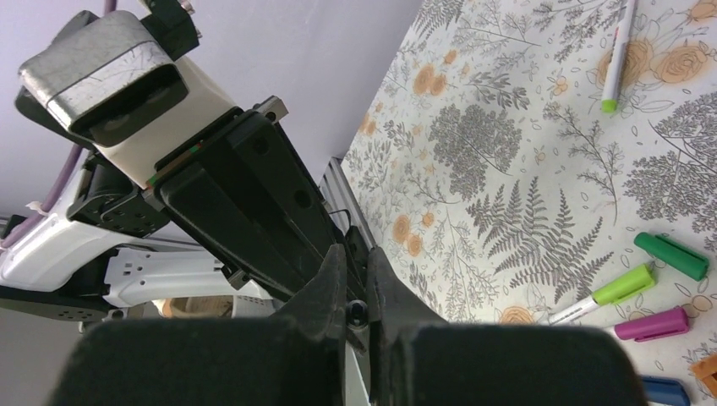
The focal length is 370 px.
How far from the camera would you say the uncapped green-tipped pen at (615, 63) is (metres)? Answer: It's about 0.288 meters away.
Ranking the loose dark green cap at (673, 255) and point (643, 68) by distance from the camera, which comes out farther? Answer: Point (643, 68) is farther.
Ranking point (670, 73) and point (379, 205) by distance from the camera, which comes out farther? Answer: The farther one is point (379, 205).
